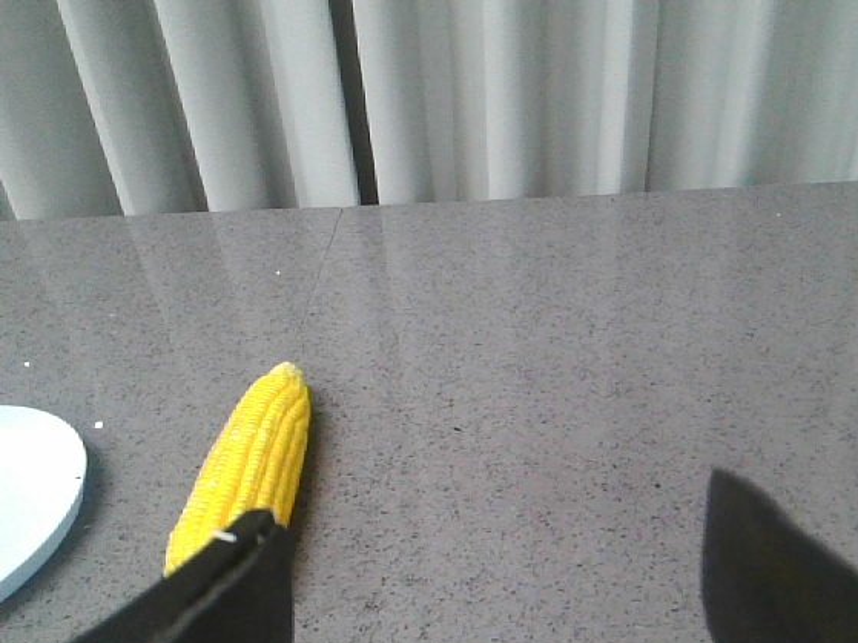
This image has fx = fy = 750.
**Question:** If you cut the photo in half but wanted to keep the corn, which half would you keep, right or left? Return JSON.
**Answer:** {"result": "left"}

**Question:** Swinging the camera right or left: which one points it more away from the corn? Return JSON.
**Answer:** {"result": "right"}

